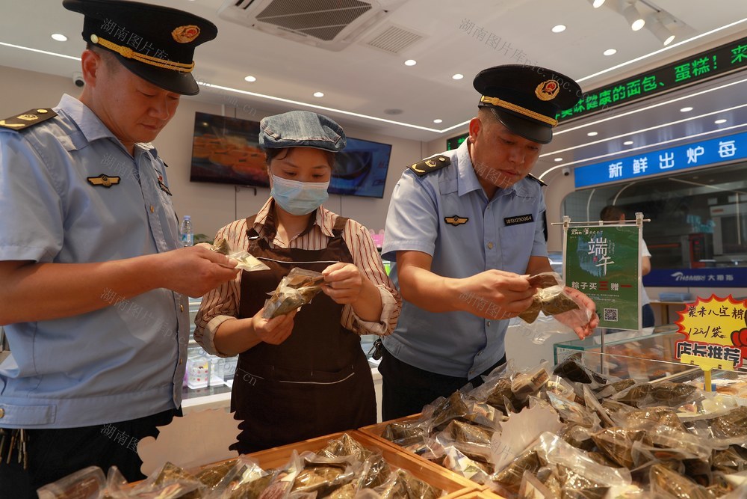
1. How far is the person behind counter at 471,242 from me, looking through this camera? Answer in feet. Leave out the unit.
6.2
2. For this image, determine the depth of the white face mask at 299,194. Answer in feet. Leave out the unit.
5.4
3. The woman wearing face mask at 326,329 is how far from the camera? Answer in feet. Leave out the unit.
5.6
